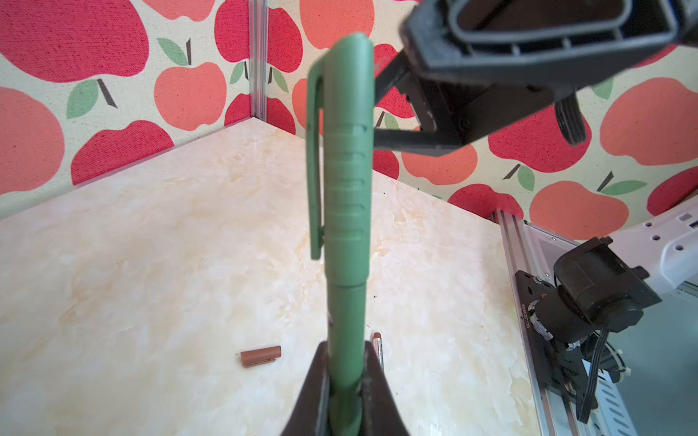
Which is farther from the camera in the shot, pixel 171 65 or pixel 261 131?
pixel 261 131

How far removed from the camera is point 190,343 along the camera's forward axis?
0.267 meters

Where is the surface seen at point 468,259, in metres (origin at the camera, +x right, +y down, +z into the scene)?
(0.239, 0.085, 0.472)

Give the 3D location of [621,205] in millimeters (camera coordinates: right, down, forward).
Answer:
(615, -16, 542)

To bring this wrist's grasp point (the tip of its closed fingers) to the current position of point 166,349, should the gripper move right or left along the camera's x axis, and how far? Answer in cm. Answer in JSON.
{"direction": "left", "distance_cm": 18.8}

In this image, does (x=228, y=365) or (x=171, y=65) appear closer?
(x=228, y=365)

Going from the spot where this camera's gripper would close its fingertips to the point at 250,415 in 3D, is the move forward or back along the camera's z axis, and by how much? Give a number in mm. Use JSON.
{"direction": "forward", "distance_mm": 140}

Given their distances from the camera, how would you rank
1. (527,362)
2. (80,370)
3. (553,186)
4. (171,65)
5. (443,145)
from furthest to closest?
(553,186) > (171,65) > (527,362) > (80,370) > (443,145)

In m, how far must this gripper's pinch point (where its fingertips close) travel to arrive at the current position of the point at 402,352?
0.258

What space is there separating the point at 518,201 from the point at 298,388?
63.7 cm

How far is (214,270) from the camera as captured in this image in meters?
0.335

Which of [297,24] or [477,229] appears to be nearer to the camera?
[477,229]

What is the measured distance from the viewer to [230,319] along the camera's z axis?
0.294 metres

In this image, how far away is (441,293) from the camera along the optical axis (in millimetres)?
399

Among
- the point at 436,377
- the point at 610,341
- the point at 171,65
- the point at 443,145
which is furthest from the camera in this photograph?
the point at 171,65

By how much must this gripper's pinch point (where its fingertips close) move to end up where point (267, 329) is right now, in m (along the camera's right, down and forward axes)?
(-0.094, 0.081, 0.200)

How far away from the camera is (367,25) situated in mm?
549

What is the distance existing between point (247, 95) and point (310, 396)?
31.09 inches

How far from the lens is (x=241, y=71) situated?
0.663 m

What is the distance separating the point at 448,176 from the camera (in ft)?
2.123

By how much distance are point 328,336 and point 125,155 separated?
593 mm

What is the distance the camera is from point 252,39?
2.105ft

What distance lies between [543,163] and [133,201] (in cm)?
80.9

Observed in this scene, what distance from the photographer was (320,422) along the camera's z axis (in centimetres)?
6.1

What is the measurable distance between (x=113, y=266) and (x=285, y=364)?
24.8 centimetres

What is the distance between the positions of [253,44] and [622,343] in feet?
3.172

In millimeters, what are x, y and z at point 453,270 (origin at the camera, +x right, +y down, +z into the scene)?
(197, 97, 442)
